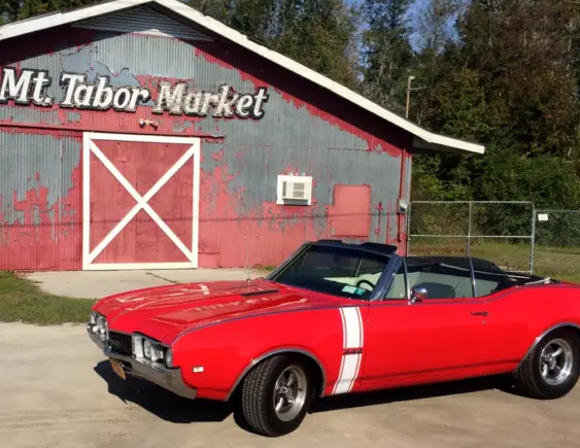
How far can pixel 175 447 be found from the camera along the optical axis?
190 inches

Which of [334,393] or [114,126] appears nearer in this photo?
[334,393]

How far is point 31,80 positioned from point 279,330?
10.7 m

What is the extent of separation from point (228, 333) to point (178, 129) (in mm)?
10717

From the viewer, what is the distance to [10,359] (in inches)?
281

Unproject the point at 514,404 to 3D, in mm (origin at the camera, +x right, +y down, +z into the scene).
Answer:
(2032, 1631, 6189)

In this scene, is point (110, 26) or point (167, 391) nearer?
point (167, 391)

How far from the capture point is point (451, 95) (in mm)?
38798

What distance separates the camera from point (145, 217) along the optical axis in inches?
584

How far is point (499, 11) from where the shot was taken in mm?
43626

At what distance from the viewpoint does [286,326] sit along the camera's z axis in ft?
16.3

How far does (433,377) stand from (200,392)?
2.10m

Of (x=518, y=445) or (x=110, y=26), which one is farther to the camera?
(x=110, y=26)

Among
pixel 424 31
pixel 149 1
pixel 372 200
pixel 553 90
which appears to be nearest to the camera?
pixel 149 1

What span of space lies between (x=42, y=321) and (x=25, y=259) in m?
5.31

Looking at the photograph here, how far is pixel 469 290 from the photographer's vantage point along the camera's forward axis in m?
6.22

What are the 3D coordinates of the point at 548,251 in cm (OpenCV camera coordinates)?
(887, 95, 2348)

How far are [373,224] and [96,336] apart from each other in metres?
11.6

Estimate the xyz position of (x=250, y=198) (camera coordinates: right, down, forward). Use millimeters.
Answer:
(-885, -582, 15637)

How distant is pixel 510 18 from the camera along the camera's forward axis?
4174 centimetres

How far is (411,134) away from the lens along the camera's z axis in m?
16.5

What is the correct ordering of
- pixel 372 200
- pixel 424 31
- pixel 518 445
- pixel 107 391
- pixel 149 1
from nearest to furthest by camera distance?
pixel 518 445, pixel 107 391, pixel 149 1, pixel 372 200, pixel 424 31

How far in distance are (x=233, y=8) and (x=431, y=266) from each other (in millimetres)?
45577
